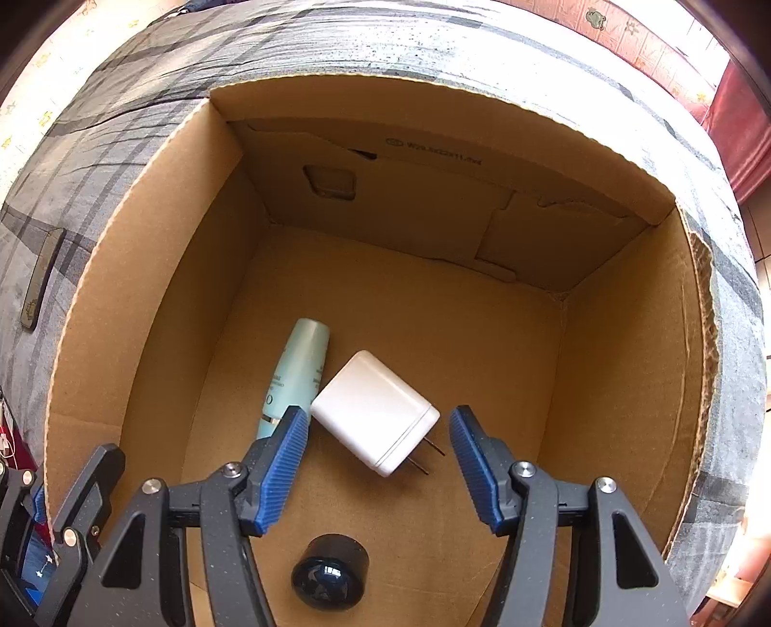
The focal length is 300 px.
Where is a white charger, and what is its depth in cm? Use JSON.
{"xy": [367, 408], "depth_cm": 13.2}
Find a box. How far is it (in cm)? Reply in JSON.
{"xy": [547, 273], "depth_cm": 15.3}
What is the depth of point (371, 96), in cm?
8.4
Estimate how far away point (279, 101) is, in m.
0.090
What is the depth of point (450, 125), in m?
0.087
